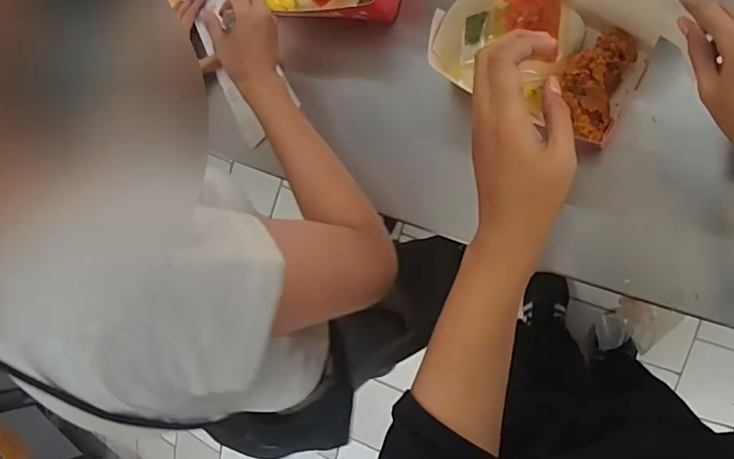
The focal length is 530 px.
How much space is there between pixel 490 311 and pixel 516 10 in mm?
289

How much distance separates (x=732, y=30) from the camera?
0.892ft

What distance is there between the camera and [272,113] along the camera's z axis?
19.65 inches

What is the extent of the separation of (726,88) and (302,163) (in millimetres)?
359

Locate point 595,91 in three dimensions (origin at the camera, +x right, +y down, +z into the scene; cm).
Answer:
(19.6, -12.3, 42.5)

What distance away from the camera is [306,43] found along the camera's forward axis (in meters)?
0.642

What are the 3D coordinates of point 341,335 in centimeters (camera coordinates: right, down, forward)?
(-2.9, 10.7, 54.3)

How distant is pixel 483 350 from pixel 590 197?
1.070 ft

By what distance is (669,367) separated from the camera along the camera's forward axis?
115.1 cm

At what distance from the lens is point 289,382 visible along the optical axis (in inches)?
19.40

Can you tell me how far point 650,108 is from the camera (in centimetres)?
49.1

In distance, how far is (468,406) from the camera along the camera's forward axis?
0.341 meters

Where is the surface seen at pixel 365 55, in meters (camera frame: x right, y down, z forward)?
(-0.010, -0.201, 0.606)

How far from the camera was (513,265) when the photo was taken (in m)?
0.325

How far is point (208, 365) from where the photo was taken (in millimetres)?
294
